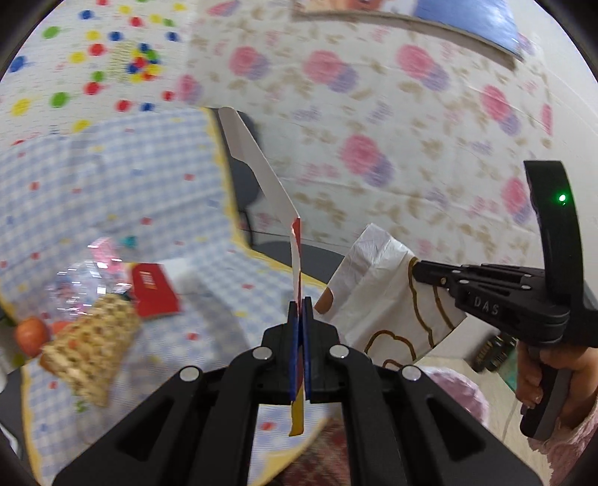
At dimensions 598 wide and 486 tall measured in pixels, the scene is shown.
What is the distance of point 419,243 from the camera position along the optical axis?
60.6 cm

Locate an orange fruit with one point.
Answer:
(31, 332)

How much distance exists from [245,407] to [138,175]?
1.485ft

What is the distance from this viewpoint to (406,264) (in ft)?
0.647

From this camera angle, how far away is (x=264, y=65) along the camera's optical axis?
1.670ft

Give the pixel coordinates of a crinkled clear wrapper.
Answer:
(82, 284)

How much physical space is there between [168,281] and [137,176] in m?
0.211

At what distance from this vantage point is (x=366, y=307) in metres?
0.220

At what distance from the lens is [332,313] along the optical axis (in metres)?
0.241

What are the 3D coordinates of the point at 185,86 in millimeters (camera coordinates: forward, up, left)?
(589, 590, 401)

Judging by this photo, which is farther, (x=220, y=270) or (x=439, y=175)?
(x=439, y=175)

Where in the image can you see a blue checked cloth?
(112, 186)

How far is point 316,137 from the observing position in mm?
573

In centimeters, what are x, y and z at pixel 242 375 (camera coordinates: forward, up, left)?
(6.3, -3.8, 1.7)

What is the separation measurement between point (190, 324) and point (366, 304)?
242 millimetres

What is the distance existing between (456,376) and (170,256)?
0.707 metres

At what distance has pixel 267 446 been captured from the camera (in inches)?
7.58

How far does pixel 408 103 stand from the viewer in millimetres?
454

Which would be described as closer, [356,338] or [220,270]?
[356,338]

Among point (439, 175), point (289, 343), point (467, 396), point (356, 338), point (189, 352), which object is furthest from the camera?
point (439, 175)
